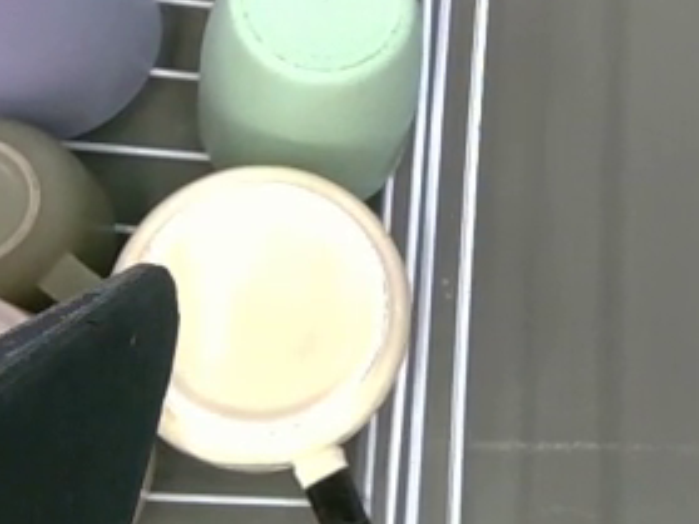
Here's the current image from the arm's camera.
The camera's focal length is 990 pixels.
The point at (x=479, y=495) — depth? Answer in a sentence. The camera is 14.7 inches from the point at (x=479, y=495).
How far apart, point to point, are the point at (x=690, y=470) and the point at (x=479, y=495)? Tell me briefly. Close to 3.3 inches.
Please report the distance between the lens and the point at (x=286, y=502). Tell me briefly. 14.4 inches or so.
